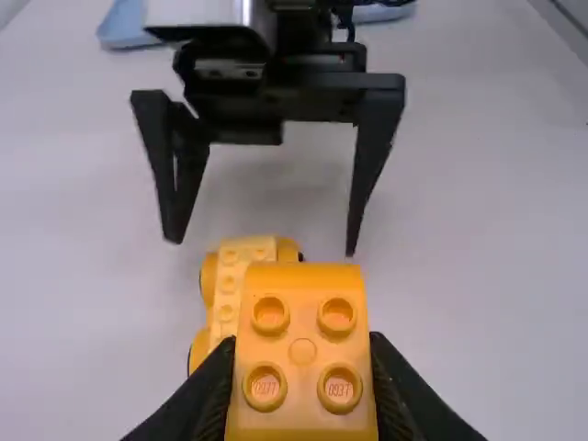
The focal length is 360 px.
The distance separating the yellow block seen at [303, 362] from the fingertips is 0.01 meters.
